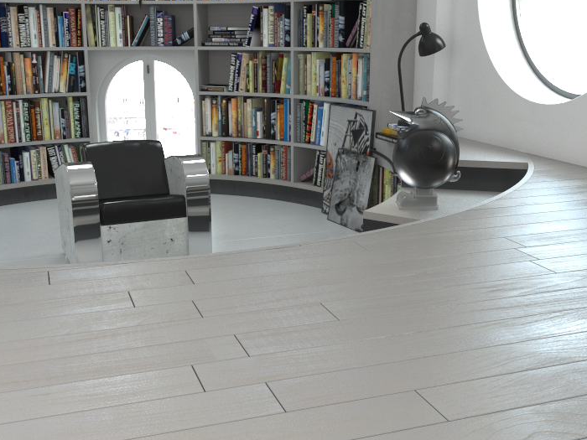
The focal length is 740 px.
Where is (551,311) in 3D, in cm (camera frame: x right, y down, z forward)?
(66, 24, 193)

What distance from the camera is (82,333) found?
5.83 feet

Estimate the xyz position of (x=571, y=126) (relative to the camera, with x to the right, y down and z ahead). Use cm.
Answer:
(152, -51, 406)

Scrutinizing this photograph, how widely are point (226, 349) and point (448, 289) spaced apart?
0.71 metres

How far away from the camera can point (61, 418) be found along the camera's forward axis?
139cm

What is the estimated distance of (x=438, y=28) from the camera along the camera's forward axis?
16.6 feet

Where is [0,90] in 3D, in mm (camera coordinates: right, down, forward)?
(-2373, -1053, 5981)

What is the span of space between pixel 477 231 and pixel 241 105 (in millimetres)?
3954

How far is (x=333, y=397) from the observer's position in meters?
1.47

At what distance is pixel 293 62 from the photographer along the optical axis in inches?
235

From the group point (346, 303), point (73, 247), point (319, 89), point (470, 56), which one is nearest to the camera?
point (346, 303)

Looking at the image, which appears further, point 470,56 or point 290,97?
point 290,97

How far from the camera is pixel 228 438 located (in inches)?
52.0

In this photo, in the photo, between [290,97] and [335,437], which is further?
[290,97]

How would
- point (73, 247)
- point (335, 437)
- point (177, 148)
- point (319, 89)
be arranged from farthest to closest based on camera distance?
point (177, 148) > point (319, 89) > point (73, 247) > point (335, 437)

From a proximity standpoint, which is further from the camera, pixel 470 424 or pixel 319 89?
pixel 319 89

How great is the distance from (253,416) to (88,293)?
833mm

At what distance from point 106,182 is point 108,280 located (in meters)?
2.61

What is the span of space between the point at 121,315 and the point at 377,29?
3802 millimetres

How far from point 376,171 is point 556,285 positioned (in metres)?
3.32

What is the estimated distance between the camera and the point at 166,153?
31418mm

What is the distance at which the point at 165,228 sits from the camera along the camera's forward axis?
4.42m

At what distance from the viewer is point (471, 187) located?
422cm
